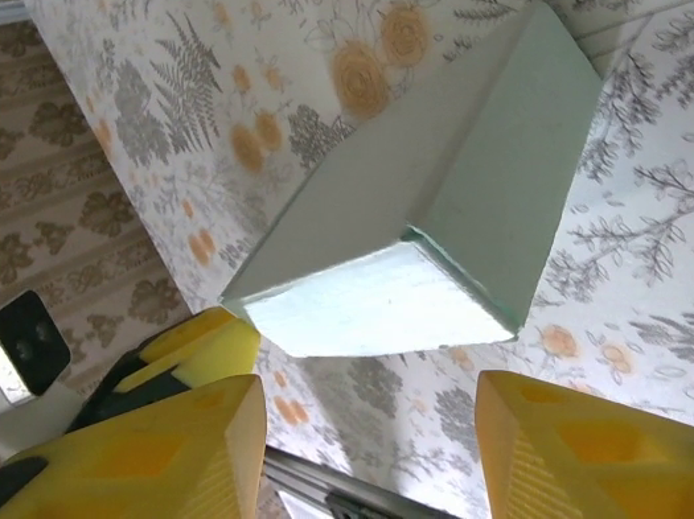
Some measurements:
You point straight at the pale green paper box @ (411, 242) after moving 1.0 centimetres to the right and 1.3 centimetres up.
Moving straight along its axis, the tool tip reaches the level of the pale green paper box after 3.4 centimetres.
